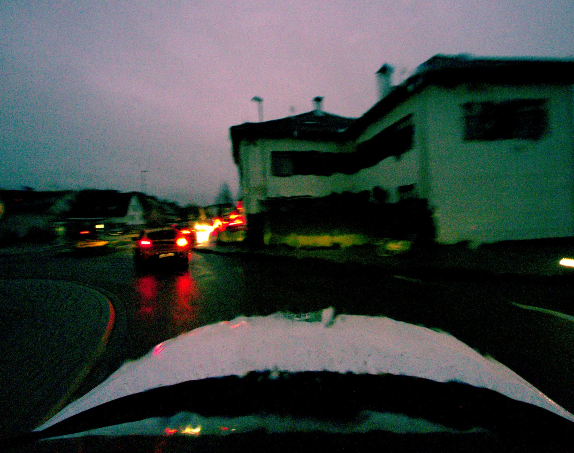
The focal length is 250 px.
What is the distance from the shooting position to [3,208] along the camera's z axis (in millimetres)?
32765

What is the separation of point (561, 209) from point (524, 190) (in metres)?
1.96

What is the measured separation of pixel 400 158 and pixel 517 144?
16.1 feet

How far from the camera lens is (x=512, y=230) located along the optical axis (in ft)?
34.8

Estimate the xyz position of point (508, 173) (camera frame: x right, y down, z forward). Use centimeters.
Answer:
(994, -235, 1055)

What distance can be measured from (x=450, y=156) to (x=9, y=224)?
5661 centimetres

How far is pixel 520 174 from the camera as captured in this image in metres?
10.5

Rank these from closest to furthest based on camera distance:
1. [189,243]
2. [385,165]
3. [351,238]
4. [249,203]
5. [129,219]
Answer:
[189,243]
[351,238]
[385,165]
[249,203]
[129,219]

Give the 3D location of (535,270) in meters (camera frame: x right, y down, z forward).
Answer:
(6.20, 1.10, 5.89)

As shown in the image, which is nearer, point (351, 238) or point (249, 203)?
point (351, 238)

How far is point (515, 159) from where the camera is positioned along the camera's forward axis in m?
10.5

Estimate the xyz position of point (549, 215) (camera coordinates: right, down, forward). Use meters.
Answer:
(11.89, -0.47, 10.56)

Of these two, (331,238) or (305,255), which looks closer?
(305,255)

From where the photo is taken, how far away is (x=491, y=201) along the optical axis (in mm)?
10603

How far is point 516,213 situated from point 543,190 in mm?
1655

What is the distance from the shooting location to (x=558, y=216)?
34.6 ft

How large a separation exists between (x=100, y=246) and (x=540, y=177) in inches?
954

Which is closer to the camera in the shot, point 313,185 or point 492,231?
point 492,231

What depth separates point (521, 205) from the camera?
10.6 meters

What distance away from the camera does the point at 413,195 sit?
11.8m

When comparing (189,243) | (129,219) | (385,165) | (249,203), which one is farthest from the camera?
(129,219)

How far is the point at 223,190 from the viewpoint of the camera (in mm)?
35755

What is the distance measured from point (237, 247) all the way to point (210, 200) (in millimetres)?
23337
